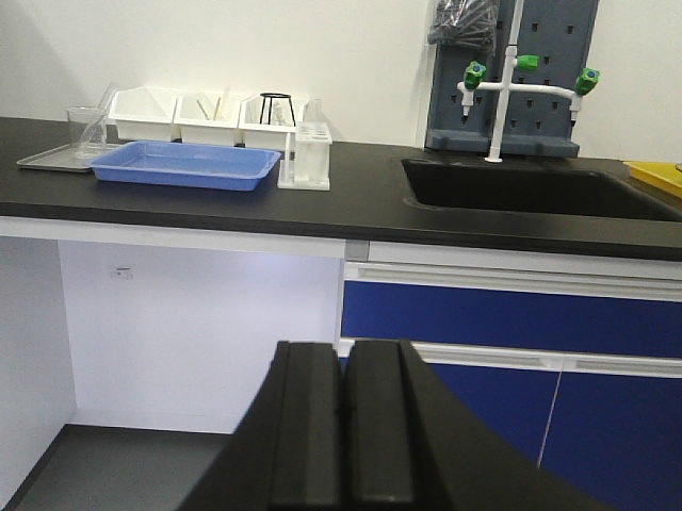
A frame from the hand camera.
camera range to the spot at (642, 179) (feet):
4.2
more distant of the spot at (558, 56) / the spot at (426, 276):
spot at (558, 56)
sensor-to-spot at (402, 215) distance (feet):
3.0
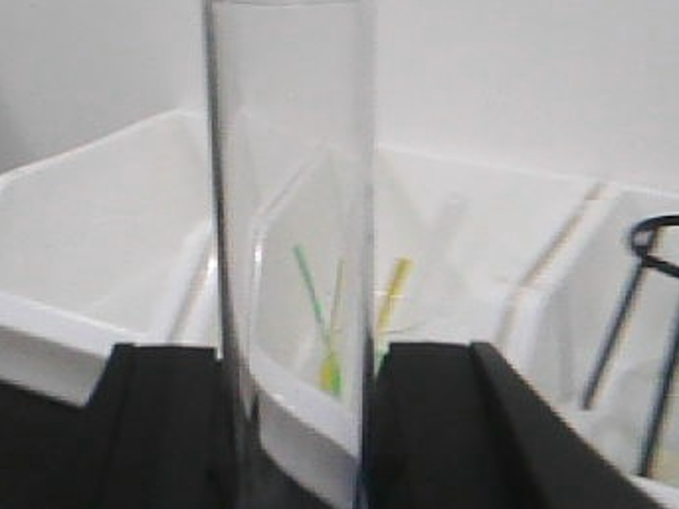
camera range to the spot at (135, 20) (feet):
2.4
more distant of the spot at (495, 135) / the spot at (62, 44):
spot at (62, 44)
sensor-to-spot at (624, 504) distance (feet):
0.3
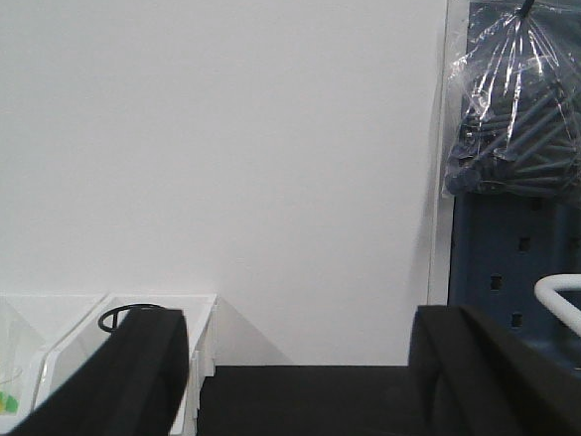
camera range to the spot at (3, 231) (feet):
2.4
more distant of the spot at (460, 156) / the spot at (53, 426):
spot at (460, 156)
sensor-to-spot at (419, 175) distance (feet):
2.3
